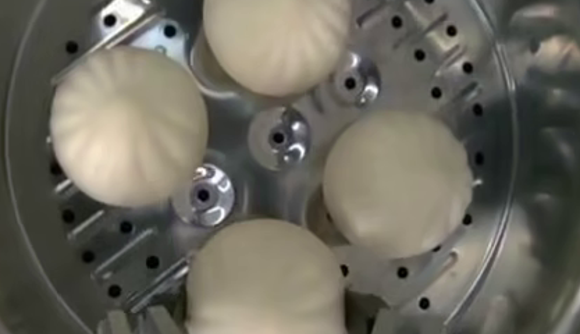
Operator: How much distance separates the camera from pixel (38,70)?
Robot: 22.4cm.
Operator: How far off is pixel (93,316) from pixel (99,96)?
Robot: 11.2cm.
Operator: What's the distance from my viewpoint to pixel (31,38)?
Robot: 22.2cm.
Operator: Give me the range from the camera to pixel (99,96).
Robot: 18.6cm.
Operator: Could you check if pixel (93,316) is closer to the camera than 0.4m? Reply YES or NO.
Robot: YES.
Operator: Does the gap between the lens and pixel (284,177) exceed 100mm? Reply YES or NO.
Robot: YES.
